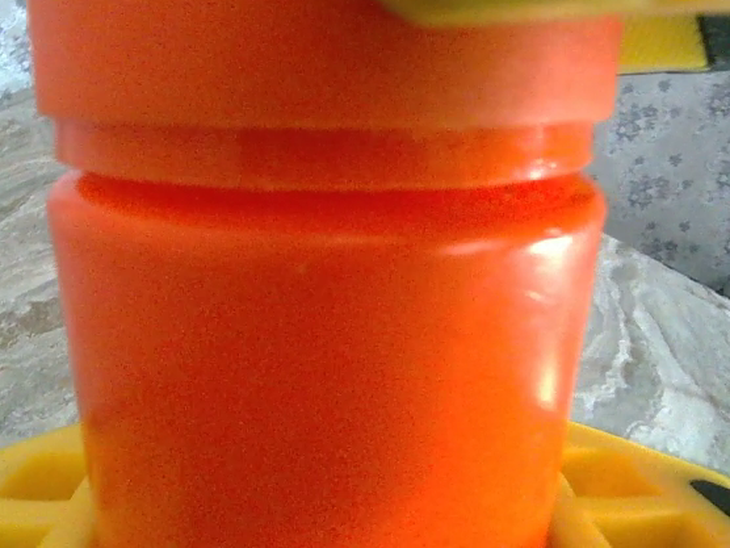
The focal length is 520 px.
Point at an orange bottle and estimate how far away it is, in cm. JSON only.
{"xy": [326, 222], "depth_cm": 4.3}
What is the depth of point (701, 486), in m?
0.06
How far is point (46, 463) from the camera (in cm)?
6.8
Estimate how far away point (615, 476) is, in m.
0.07
